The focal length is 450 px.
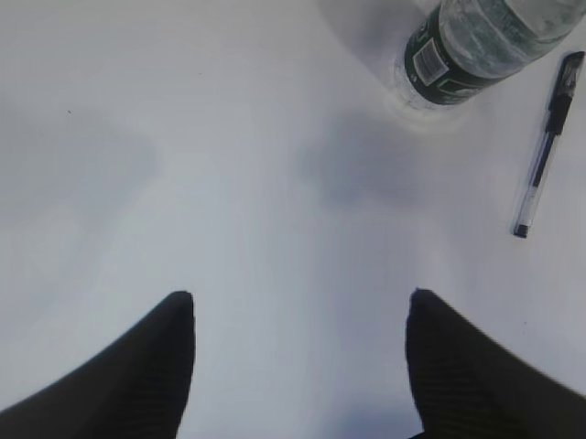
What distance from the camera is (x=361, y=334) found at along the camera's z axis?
1.034 ft

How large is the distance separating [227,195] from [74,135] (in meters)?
0.106

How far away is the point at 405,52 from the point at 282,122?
0.094 metres

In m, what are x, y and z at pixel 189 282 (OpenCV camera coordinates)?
(-0.069, 0.052, 0.302)

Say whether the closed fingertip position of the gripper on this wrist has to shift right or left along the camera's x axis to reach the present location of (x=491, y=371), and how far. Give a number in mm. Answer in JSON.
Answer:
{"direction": "right", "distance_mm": 32}

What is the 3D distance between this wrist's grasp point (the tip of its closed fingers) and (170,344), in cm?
3.6

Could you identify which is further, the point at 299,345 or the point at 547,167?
the point at 547,167

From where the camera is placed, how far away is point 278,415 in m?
0.304

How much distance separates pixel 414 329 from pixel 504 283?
253 millimetres

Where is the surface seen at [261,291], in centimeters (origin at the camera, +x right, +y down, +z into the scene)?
(-2.2, 5.9, 30.8)

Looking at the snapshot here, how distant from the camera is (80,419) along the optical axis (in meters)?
0.066

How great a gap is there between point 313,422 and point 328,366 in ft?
0.124

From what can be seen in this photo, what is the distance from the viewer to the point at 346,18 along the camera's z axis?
326 millimetres

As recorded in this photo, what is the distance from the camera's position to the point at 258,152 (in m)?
0.313

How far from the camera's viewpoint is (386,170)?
1.063 ft

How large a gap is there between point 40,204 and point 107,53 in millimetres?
109

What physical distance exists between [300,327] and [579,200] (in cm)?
23.1

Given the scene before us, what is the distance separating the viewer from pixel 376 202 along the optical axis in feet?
1.056

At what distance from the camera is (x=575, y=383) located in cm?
33.6

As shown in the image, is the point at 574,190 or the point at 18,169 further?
the point at 574,190

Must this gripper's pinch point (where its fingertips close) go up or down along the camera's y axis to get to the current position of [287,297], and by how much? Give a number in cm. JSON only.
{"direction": "down", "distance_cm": 3.2}

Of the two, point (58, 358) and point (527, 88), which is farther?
point (527, 88)

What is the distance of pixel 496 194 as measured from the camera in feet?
1.098

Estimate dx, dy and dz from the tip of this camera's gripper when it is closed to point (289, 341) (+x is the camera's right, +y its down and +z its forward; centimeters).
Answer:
(-0.4, 6.2, 18.8)

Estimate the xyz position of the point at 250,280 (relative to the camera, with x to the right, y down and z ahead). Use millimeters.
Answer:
(-29, 52, 307)
